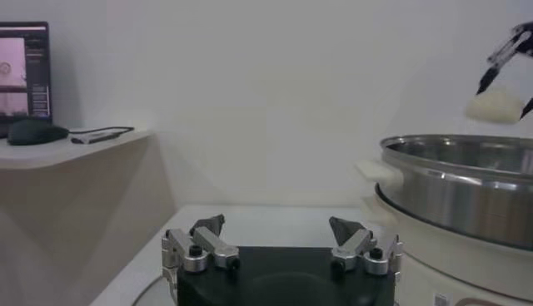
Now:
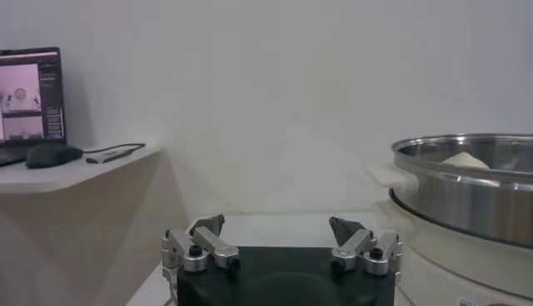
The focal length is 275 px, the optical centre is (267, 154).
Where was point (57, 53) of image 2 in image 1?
[46, 28]
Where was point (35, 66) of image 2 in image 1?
[21, 40]
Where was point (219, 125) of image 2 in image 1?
[211, 113]
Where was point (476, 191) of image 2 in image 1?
[459, 188]
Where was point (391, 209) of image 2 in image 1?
[377, 205]
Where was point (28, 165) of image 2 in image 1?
[10, 142]
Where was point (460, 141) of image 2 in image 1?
[447, 142]
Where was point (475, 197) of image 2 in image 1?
[458, 194]
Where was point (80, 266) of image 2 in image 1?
[62, 248]
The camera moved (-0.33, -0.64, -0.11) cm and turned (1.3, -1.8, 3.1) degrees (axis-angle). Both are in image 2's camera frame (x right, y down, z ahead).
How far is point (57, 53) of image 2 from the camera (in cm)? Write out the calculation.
In image 1: (46, 28)
Lens distortion: small
With the camera's turn undone = (46, 28) rotated by (-1.3, 1.8, -3.1) degrees = (56, 50)
Shift in y = 50 - 53 = -3 px, too small to triangulate
Depth by eye ≈ 67.4 cm
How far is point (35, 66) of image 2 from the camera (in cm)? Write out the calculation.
In image 1: (21, 40)
Lens distortion: small
With the camera's turn undone = (21, 40) rotated by (-1.3, 1.8, -3.1) degrees = (33, 63)
Shift in y = 63 - 66 = -3 px, too small to triangulate
Depth by eye ≈ 67.5 cm
